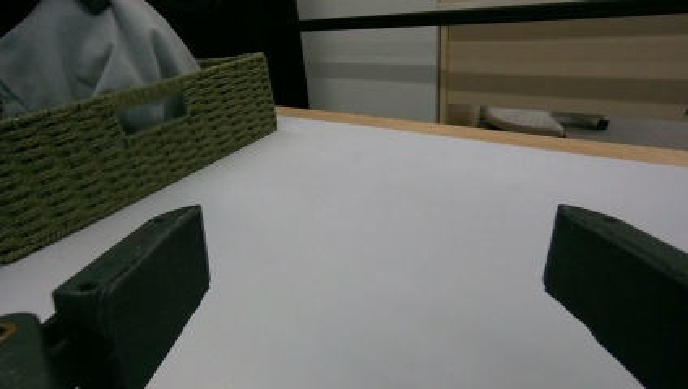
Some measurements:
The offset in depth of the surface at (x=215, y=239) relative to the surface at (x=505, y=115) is -149 cm.
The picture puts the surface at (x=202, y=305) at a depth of 25 cm.
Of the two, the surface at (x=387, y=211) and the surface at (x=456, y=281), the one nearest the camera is the surface at (x=456, y=281).
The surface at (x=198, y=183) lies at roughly 43 cm from the camera.
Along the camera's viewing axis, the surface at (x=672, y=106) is 112 cm out.
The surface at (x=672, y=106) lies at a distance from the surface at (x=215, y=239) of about 146 cm.
